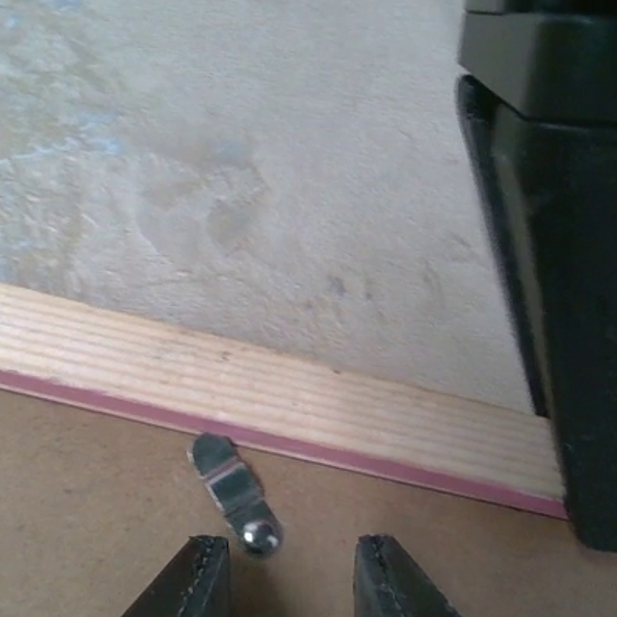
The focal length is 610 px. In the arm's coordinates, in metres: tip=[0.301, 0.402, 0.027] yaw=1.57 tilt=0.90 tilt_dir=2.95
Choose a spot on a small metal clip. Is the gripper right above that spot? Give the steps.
Small metal clip: pixel (237, 494)
Going straight down, the gripper lands at: (273, 578)
Gap right in the image ≈ -0.008 m
Gap up in the image ≈ 0.014 m
Image right, in the arm's axes = (cos(yaw), sin(yaw)) = (cos(1.57), sin(1.57)) = (0.001, 1.000)
Image up, in the arm's axes = (-sin(yaw), cos(yaw)) = (-1.000, 0.001)
Move = gap right × image right + gap up × image up = -0.008 × (0.001, 1.000) + 0.014 × (-1.000, 0.001) = (-0.014, -0.008) m
Goal = tip + move = (0.301, 0.402) + (-0.014, -0.008) = (0.287, 0.394) m
Length of the move = √((-0.014)² + (-0.008)²) = 0.016 m
Lined up (within 0.02 m)? 0.016 < 0.02, so yes
